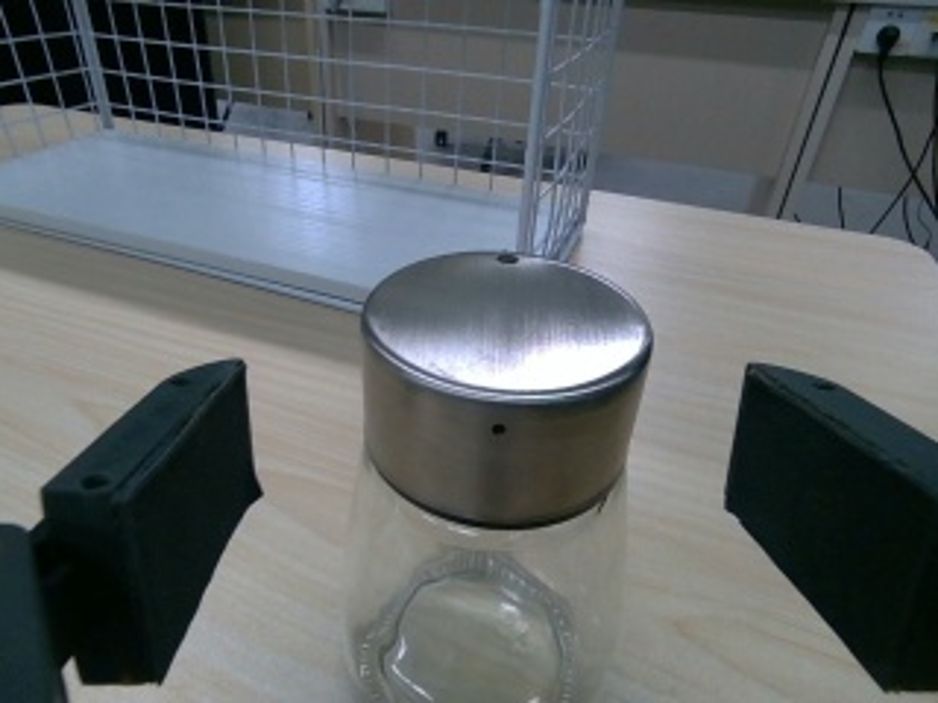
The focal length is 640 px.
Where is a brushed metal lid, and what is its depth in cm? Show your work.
Position in the image: (505, 338)
Opposite edges: (364, 374), (638, 407)
Size in pixels = √((638 - 364)² + (407 - 374)²) = 276 px
True size ≈ 4.7 cm
Distance = focal length × true size / size in pixels = 640 × 4.7 / 276 = 10.9 cm
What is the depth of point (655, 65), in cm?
139.7
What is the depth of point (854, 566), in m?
0.074
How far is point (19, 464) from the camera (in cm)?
22.7
